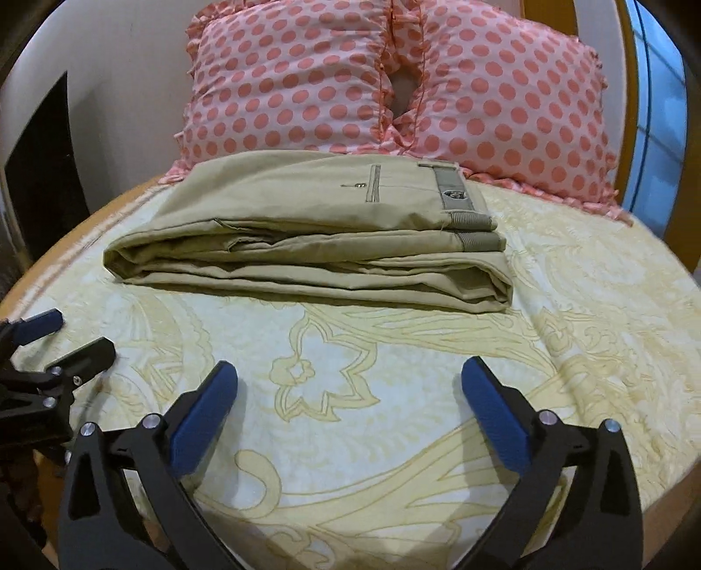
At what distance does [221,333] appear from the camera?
5.28 inches

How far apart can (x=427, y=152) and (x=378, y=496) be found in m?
0.436

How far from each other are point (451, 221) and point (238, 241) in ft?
0.463

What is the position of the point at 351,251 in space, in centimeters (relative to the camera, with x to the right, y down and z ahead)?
(0.1, -2.1, 16.7)

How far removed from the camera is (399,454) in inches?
3.41

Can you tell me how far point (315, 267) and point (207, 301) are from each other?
74 mm

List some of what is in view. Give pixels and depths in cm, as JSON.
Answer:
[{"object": "bed", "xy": [394, 395], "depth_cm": 10.7}, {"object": "stitched waistband", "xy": [456, 197], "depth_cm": 23.4}, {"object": "pants", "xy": [307, 237], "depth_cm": 16.6}]

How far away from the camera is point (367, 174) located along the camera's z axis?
0.278 m

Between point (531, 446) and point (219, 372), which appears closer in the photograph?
point (531, 446)

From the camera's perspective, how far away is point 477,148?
13.40 inches

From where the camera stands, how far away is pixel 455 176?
27.2 cm

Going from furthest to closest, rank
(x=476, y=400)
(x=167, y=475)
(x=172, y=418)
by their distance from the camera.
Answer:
(x=476, y=400) > (x=172, y=418) > (x=167, y=475)

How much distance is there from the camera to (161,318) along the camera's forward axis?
5.62 inches

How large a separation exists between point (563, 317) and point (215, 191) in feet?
1.107

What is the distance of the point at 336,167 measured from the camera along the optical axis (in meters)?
0.294

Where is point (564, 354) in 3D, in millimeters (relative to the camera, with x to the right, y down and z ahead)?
(113, 36, 106)

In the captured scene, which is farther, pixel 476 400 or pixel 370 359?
pixel 370 359

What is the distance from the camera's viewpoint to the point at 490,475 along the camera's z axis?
0.243 feet
